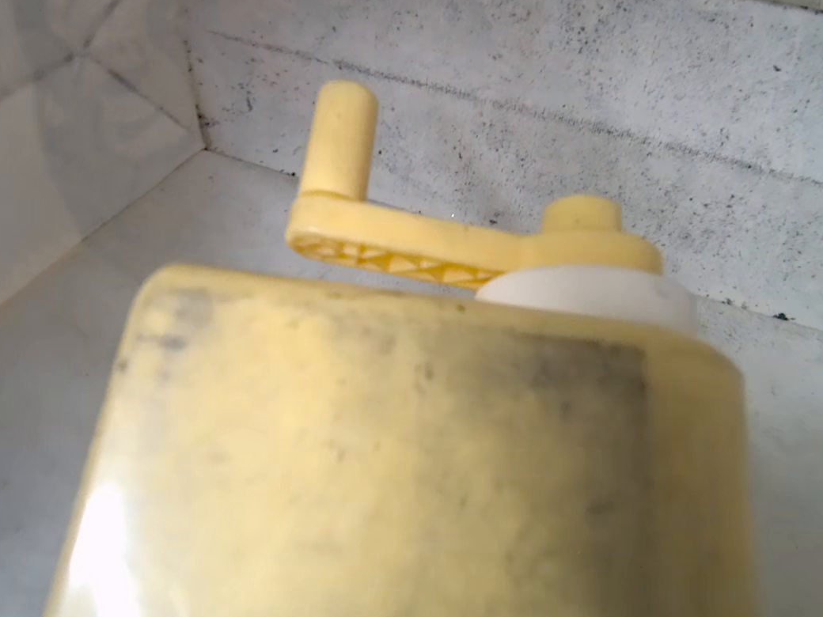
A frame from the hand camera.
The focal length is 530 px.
[request] I need the yellow pencil sharpener at pixel (400, 500) at the tote bag at pixel (728, 134). Do I move it left or right in the picture?
[reply] Right.
[request] The yellow pencil sharpener at pixel (400, 500) is fixed in place. Closer to the camera or farther from it: which way does the tote bag at pixel (728, 134) have to go to reach it?
[reply] Closer.
[request] In the displayed image, does the tote bag at pixel (728, 134) lie down or up relative to the yellow pencil sharpener at pixel (400, 500)?
[reply] Up.
